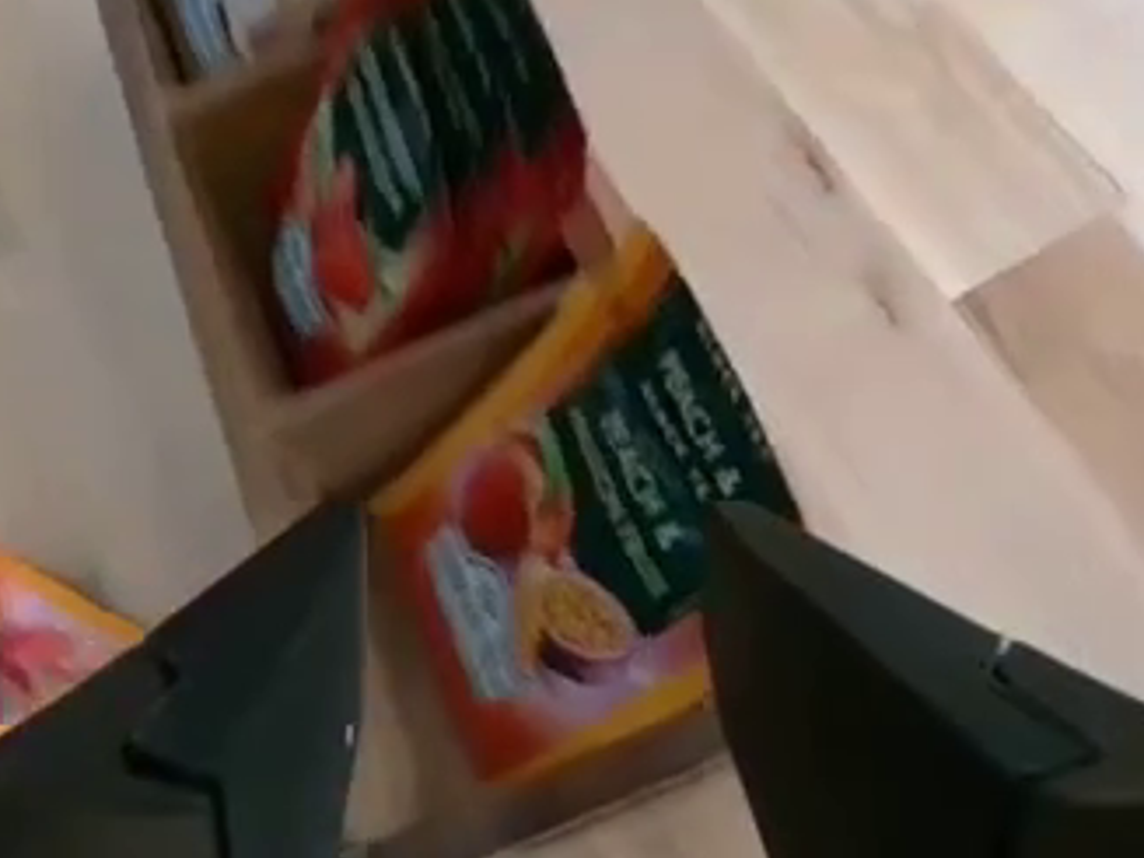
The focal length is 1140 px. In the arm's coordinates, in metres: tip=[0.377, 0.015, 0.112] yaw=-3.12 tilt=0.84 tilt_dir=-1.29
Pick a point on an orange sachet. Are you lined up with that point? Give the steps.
Orange sachet: at (572, 551)
Spot straight below the gripper: (648, 674)
Gap right in the picture ≈ -0.012 m
Gap up in the picture ≈ 0.020 m
Picture right, in the arm's axes = (cos(yaw), sin(yaw)) = (cos(-3.12), sin(-3.12)) = (-1.000, -0.022)
Picture up, in the arm's axes = (-sin(yaw), cos(yaw)) = (0.022, -1.000)
Move = gap right · picture right + gap up · picture up = -0.012 · (-1.000, -0.022) + 0.020 · (0.022, -1.000) = (0.012, -0.020) m
Goal = tip + move = (0.377, 0.015) + (0.012, -0.020) = (0.389, -0.005) m
Distance to move = √(0.012² + (-0.020)²) = 0.023 m
Lined up (within 0.02 m)? 0.023 ≥ 0.02, so no
